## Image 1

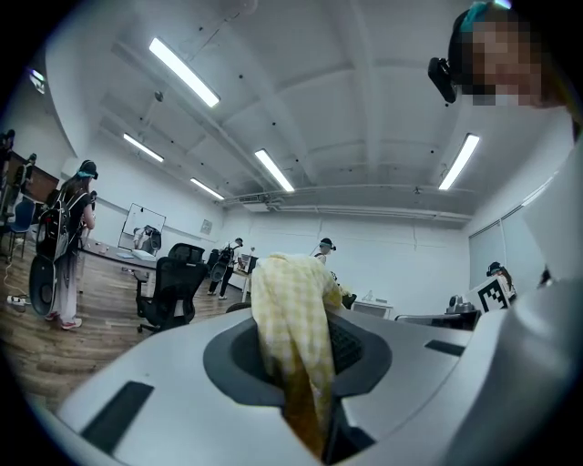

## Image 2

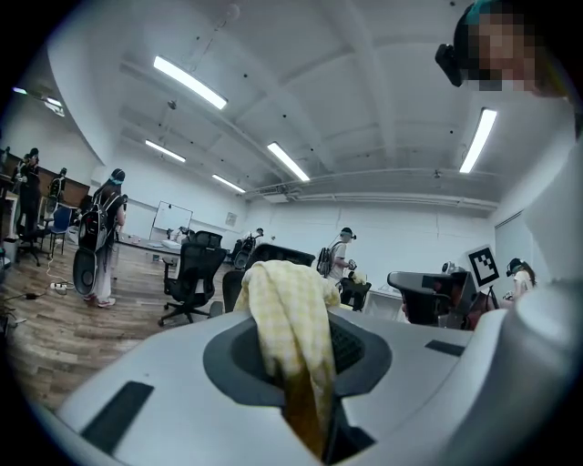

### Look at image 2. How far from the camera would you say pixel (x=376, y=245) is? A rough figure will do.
~307 cm

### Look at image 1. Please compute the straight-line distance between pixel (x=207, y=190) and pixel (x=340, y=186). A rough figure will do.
~394 cm

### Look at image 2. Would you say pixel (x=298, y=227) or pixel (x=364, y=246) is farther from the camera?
pixel (x=298, y=227)

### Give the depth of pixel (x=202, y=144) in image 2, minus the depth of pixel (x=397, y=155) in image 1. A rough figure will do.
83 cm

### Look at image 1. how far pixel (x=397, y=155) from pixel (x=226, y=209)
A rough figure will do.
~656 cm

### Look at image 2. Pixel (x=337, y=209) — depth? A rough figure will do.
~388 cm

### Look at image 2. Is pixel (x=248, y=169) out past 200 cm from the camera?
yes

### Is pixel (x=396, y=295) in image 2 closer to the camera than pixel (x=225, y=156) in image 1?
yes

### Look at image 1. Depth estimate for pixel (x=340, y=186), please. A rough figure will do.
~290 cm

